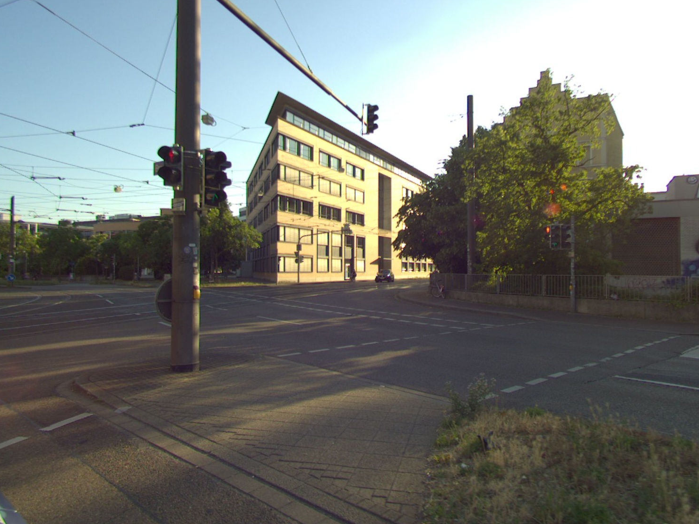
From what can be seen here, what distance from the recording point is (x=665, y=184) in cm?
2775

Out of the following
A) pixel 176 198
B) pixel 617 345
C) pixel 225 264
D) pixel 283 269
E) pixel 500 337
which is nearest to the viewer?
pixel 176 198

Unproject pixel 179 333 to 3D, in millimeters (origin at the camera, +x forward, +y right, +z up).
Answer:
(12770, -4559, -1864)

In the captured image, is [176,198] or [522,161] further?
[522,161]

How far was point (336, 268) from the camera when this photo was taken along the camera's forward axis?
219 ft

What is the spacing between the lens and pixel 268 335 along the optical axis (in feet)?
39.6

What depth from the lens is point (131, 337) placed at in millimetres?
11994

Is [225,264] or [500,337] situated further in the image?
[225,264]

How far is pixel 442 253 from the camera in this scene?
1078 inches

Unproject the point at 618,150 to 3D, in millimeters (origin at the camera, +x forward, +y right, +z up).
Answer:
(50153, 29045, 11740)

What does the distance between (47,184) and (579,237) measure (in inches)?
896

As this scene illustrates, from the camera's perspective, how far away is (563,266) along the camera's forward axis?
18.0 meters

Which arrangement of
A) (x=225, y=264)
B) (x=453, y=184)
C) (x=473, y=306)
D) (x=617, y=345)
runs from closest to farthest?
1. (x=617, y=345)
2. (x=473, y=306)
3. (x=453, y=184)
4. (x=225, y=264)

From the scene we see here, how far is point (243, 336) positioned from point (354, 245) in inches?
2360

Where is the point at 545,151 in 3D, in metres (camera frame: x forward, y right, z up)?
(17.29, 7.28, 3.97)

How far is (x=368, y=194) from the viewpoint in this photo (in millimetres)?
76543

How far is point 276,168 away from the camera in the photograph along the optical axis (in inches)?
2167

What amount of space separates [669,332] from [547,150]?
7.95 m

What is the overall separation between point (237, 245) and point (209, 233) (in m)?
3.03

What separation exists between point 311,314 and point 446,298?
29.8 feet

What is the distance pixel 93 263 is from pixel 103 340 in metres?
72.4

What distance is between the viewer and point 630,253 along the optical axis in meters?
28.5

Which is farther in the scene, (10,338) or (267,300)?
(267,300)
